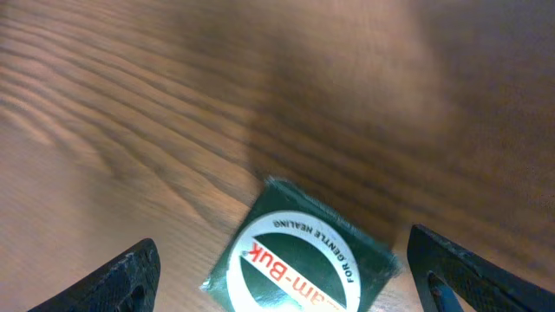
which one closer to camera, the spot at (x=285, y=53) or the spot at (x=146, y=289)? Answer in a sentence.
Between the spot at (x=285, y=53) and the spot at (x=146, y=289), the one closer to the camera is the spot at (x=146, y=289).
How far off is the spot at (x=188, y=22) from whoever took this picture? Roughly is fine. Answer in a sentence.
The spot at (x=188, y=22) has a depth from the camera of 18 cm.
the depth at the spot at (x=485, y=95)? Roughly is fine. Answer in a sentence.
From the look of it, the spot at (x=485, y=95) is 13 cm from the camera.
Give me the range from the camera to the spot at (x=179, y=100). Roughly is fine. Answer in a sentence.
The depth of the spot at (x=179, y=100) is 17 cm.
